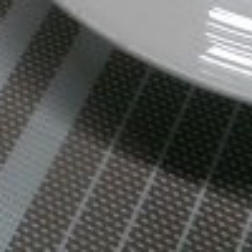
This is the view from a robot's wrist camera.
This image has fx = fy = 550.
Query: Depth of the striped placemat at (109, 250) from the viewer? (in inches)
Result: Maybe 5.5 in.
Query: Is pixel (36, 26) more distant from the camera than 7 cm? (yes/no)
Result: yes
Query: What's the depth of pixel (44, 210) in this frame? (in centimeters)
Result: It's about 14.1 cm away.
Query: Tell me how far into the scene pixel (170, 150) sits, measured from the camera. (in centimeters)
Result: 15.0 cm.
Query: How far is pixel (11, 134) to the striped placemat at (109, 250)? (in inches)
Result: approx 1.6 in
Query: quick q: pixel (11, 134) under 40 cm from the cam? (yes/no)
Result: yes
